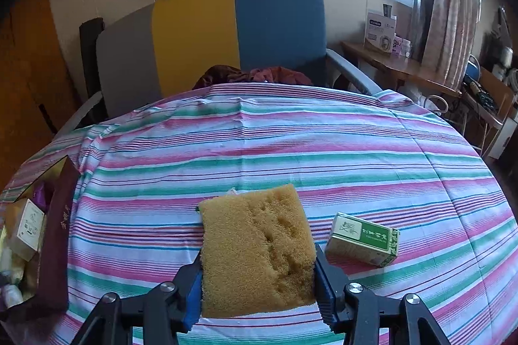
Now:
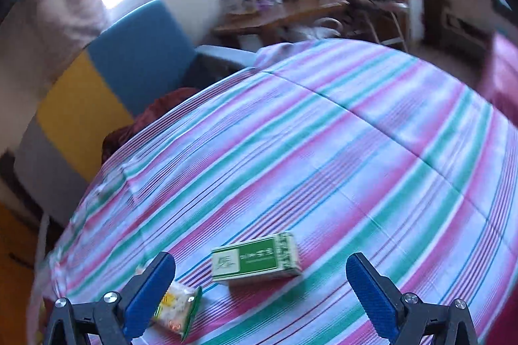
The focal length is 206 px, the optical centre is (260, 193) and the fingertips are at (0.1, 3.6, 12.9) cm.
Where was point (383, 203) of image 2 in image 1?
[442, 252]
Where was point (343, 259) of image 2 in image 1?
[412, 272]
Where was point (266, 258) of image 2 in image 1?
[381, 240]
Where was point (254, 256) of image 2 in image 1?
[373, 235]
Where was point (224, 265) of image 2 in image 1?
[347, 230]
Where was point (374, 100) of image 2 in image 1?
[457, 184]
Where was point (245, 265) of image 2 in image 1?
[365, 237]
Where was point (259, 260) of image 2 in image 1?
[376, 239]
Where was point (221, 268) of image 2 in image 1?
[344, 230]
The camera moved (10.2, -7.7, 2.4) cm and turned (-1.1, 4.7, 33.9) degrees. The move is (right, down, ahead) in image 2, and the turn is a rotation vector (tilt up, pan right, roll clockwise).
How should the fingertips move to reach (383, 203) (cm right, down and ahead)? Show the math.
Same point in image 1: (442, 252)
Lens distortion: too large to triangulate
Depth ≈ 17.2 cm
Right of the camera ≈ 11.8 cm
Down from the camera ≈ 1.0 cm
Offset = (right, down, depth) − fingertips = (11.8, 1.0, 17.2) − (0.1, 3.6, 12.9) = (11.7, -2.6, 4.3) cm
Between the fingers? no
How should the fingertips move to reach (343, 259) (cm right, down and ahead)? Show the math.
Same point in image 1: (412, 272)
Lens distortion: too large to triangulate
Depth ≈ 16.1 cm
Right of the camera ≈ 7.2 cm
Down from the camera ≈ 5.7 cm
Offset = (right, down, depth) − fingertips = (7.2, 5.7, 16.1) − (0.1, 3.6, 12.9) = (7.1, 2.1, 3.2) cm
Between the fingers? no
